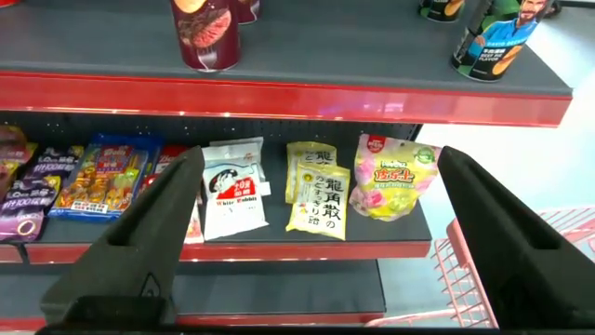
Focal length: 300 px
What's the range from the camera to pixel (235, 79)? Use inches.

The camera sees pixel (235, 79) at a depth of 13.1 inches.

I want to know how far pixel (208, 215) is from the camera. Use inches.

In camera coordinates, pixel (208, 215) has a depth of 26.4 inches.

Is pixel (411, 61) more than 30 inches from where the picture was taken?

No.

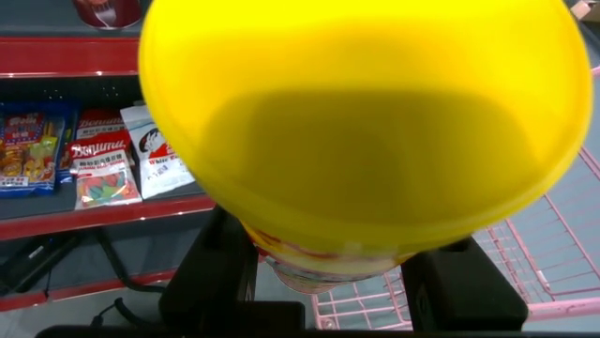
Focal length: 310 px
What's the range from the camera to pixel (22, 244)? Use inches.

The camera sees pixel (22, 244) at a depth of 36.3 inches.

I want to know how far pixel (172, 208) is from the camera. Use inches.

In camera coordinates, pixel (172, 208) has a depth of 27.6 inches.

Is pixel (87, 47) more than 32 inches from where the picture was taken?

No.

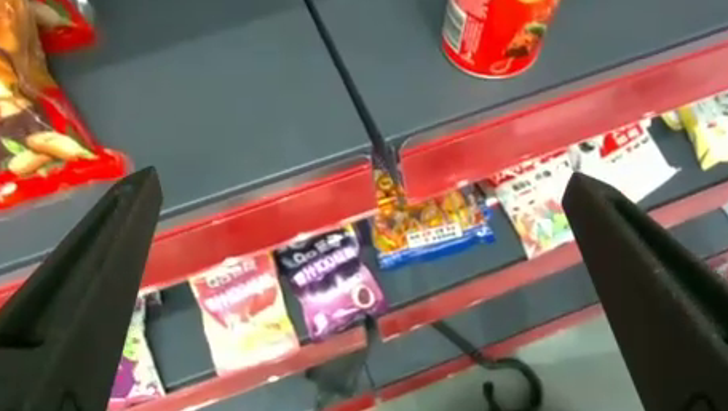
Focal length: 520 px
What's the range from the camera to pixel (468, 221)? Use inches.

The camera sees pixel (468, 221) at a depth of 28.7 inches.

I want to know how far pixel (34, 373) is from the camera. Use inches.

In camera coordinates, pixel (34, 373) has a depth of 2.8 inches.

Is the divider rail at (336, 59) more than 33 inches from where the picture was taken?

No.

